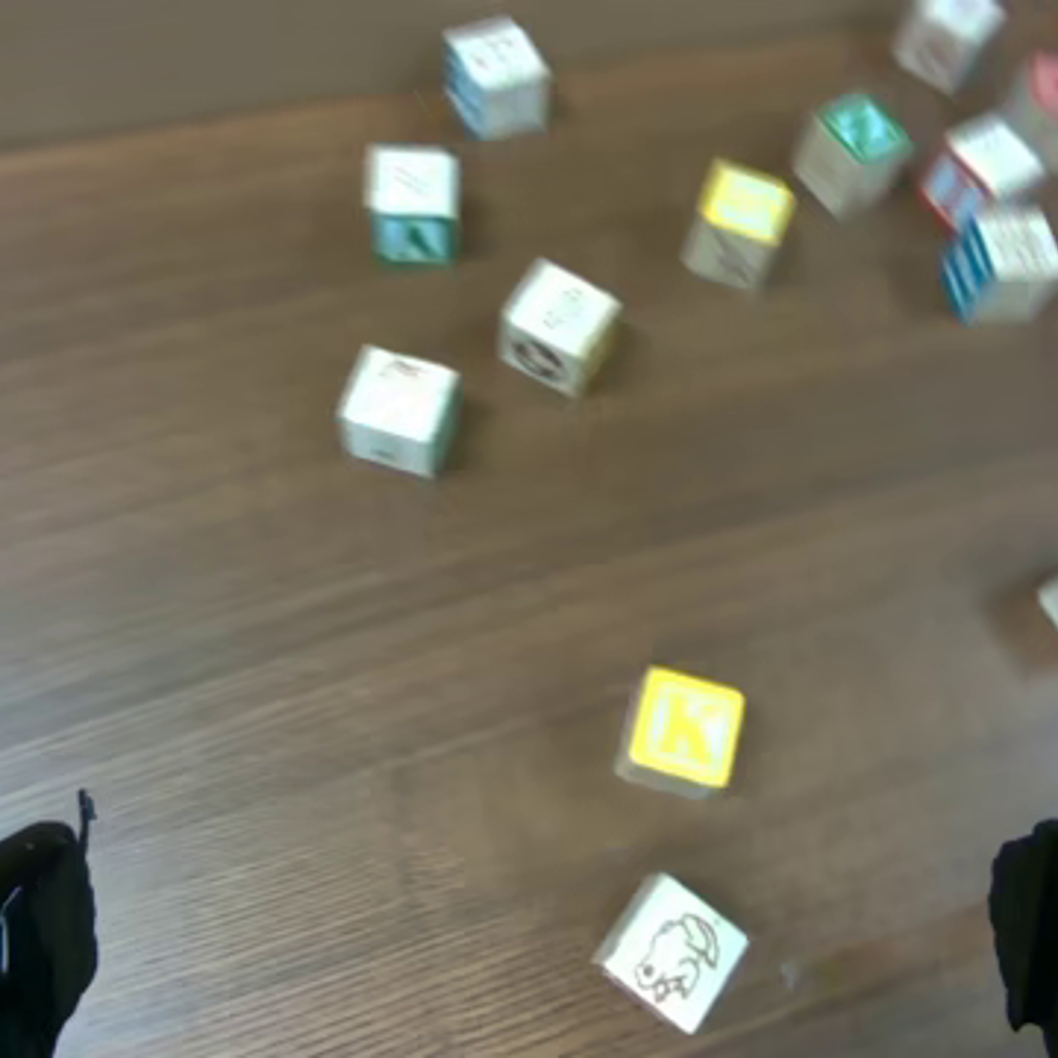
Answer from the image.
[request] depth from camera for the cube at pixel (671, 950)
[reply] 10 in
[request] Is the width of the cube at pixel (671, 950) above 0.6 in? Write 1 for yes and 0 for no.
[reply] 1
